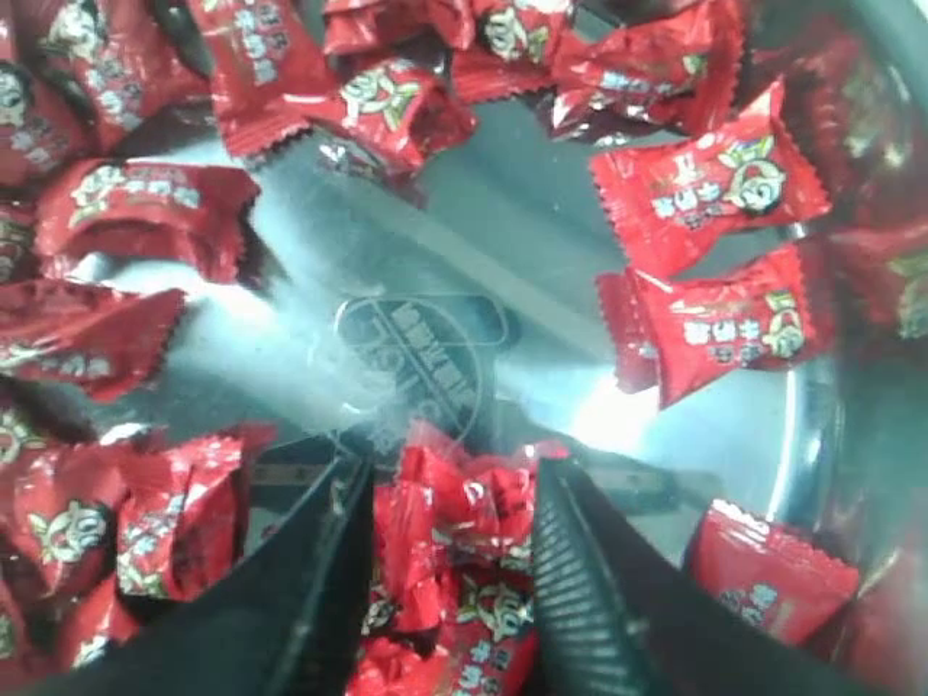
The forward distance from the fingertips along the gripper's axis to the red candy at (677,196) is 43mm.
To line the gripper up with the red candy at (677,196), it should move 45mm right and 44mm up.
